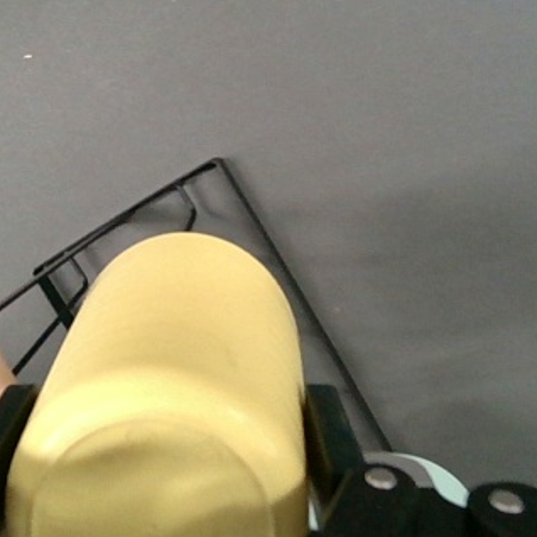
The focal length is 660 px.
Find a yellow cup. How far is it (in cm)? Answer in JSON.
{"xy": [162, 402], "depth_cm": 12.1}
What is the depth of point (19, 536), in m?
0.122
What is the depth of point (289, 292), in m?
0.369
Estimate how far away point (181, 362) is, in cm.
12.9
